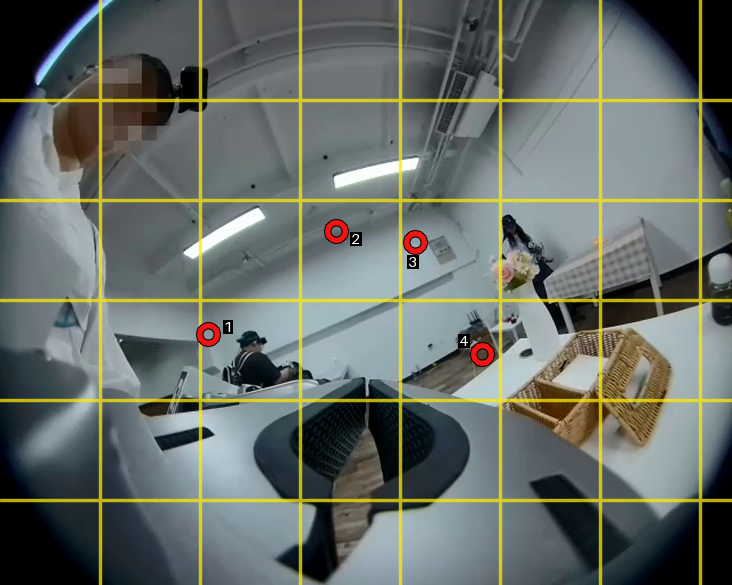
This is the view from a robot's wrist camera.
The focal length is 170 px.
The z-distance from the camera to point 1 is 2.7 m.
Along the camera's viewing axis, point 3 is 3.2 m out.
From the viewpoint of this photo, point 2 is 3.1 m away.
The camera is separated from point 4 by 2.2 m.
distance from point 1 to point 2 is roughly 3.2 m
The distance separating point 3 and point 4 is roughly 2.3 m.
